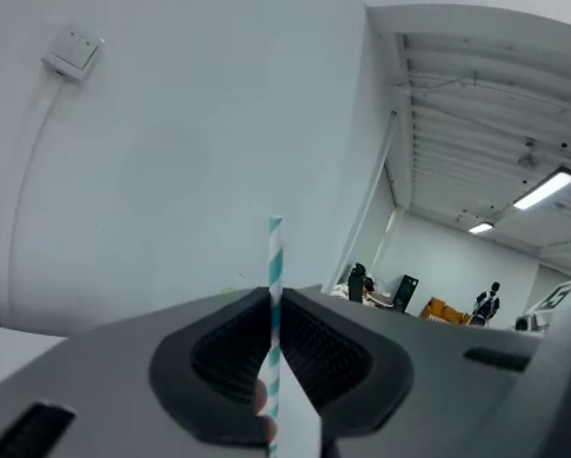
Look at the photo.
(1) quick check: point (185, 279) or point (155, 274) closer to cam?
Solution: point (155, 274)
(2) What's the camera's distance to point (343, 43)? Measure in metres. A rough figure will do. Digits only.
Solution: 0.71
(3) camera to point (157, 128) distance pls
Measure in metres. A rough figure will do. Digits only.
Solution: 0.36
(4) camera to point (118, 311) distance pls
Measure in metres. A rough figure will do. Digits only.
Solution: 0.44
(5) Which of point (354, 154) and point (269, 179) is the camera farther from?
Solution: point (354, 154)
